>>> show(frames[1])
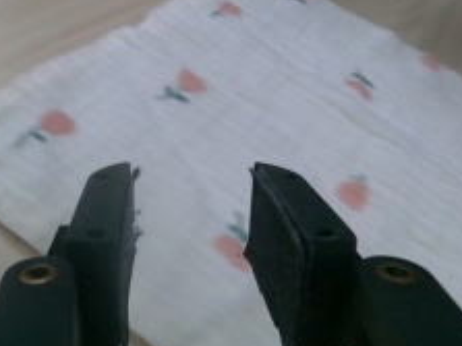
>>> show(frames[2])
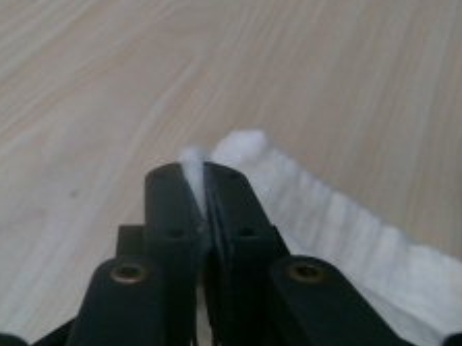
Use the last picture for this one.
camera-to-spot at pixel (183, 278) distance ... 76 millimeters
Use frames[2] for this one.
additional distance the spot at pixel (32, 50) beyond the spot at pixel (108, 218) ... 27 millimeters
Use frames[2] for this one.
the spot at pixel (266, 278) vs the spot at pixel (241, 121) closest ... The spot at pixel (266, 278)
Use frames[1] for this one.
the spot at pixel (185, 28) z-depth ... 264 millimeters
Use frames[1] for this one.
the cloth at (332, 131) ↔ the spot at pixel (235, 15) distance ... 101 millimeters
